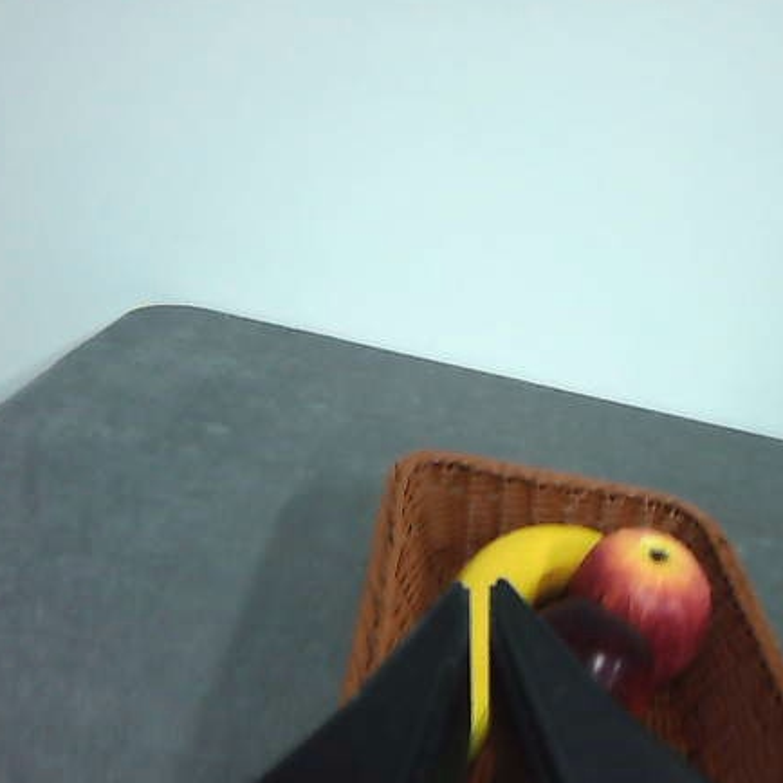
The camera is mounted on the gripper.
> How much approach distance remains between the fingertips and the yellow banana seen at x=524, y=560? Tell me briefly.
Roughly 262 millimetres.
> Quick one: lateral offset from the jaws to the yellow banana seen at x=524, y=560? Answer in a sentence.
That's 21 millimetres right.
